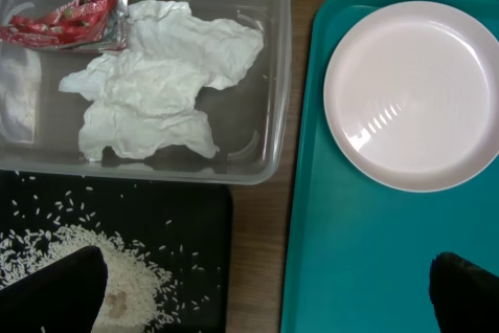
offset from gripper axis to the red wrapper seen at x=84, y=27 = left: 17.5 centimetres, then up: 3.2 centimetres
the plate seen at x=421, y=81 ahead of fingertips along the gripper's pointing direction = 27.1 centimetres
the teal tray seen at x=371, y=231 side-to-side offset from the jaws = right: 10.4 centimetres
lateral move to align with the plate seen at x=421, y=81 = right: 15.5 centimetres
